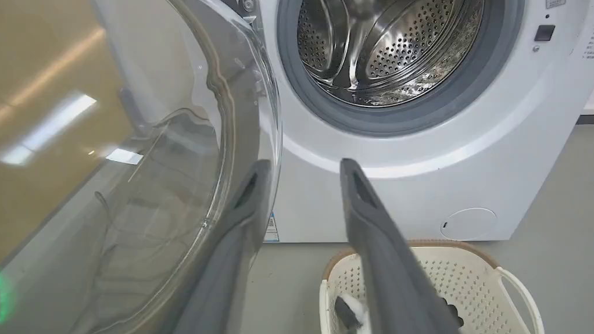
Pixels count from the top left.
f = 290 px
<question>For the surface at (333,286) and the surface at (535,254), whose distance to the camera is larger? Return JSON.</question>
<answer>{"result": "surface at (535,254)"}</answer>
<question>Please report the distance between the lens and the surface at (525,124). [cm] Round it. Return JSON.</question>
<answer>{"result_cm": 43}</answer>
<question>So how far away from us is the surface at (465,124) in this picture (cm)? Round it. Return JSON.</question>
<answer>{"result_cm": 46}</answer>
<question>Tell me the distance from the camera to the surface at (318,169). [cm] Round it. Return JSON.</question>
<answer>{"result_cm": 52}</answer>
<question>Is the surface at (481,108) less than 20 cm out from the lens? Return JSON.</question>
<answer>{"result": false}</answer>
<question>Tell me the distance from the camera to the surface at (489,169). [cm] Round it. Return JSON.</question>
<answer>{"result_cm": 49}</answer>
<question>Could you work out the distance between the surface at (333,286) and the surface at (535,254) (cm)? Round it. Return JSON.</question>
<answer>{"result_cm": 49}</answer>
